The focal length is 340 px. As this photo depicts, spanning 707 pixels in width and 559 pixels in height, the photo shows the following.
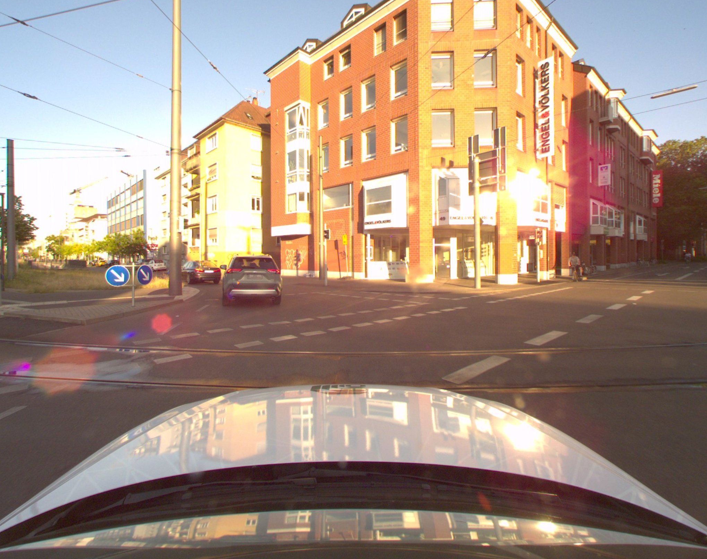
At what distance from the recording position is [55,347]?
553 centimetres

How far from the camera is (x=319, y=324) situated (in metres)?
7.56

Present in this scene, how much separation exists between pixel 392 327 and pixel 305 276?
1931 centimetres

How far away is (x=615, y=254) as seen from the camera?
36.2 meters

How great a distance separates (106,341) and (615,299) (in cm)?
1457

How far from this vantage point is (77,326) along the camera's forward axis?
7.07 m

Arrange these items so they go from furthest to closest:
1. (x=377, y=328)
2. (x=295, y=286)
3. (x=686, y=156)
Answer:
(x=686, y=156), (x=295, y=286), (x=377, y=328)

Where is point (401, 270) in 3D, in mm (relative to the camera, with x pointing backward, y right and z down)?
(-22352, 3115, -591)

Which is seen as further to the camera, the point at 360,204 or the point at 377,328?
the point at 360,204

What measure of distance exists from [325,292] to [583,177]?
2633 centimetres

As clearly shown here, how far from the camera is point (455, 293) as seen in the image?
47.6 feet

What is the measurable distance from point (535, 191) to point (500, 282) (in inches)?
229

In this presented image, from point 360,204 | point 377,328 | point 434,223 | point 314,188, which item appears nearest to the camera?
point 377,328

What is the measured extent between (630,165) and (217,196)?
149ft

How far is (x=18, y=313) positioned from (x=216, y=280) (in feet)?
41.9

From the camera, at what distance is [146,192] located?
59.4 metres

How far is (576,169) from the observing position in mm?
29347

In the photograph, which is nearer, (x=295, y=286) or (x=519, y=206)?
(x=295, y=286)

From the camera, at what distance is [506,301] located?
11.8 meters

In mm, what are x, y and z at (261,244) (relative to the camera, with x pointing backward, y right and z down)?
(-35085, -9815, -3664)

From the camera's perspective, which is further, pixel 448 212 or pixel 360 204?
pixel 360 204

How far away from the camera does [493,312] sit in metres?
9.49

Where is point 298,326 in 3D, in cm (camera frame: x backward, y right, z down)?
(-728, -121, 99)
